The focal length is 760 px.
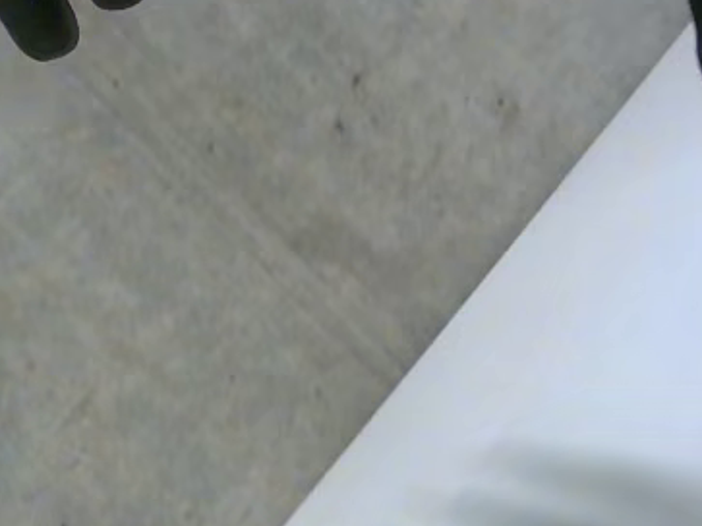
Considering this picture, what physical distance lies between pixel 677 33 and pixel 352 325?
399 millimetres

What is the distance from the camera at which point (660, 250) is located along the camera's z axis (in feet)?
1.41

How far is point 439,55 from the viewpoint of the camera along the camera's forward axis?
0.57 metres

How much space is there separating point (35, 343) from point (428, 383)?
0.794 feet

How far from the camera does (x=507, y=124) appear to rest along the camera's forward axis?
587 millimetres

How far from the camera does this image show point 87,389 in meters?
0.46

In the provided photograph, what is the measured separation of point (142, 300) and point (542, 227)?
28.2 cm

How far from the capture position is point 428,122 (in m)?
0.56

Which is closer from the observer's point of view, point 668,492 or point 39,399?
point 668,492

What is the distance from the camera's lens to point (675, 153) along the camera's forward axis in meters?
0.50

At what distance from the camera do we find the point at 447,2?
1.916 ft

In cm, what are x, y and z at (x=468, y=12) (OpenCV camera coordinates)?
(9.3, -19.7, 58.9)

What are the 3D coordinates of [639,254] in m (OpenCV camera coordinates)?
(0.166, -0.005, 0.439)

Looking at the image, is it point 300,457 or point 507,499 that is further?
point 300,457

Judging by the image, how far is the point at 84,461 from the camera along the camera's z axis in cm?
45.6

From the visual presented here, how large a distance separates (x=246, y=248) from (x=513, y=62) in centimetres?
26.4

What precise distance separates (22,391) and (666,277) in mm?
371

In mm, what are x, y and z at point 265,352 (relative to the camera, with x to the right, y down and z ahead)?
(-56, 58, 500)

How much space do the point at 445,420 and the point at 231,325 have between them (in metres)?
0.15

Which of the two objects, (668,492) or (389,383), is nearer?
(668,492)

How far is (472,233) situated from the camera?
0.56 metres
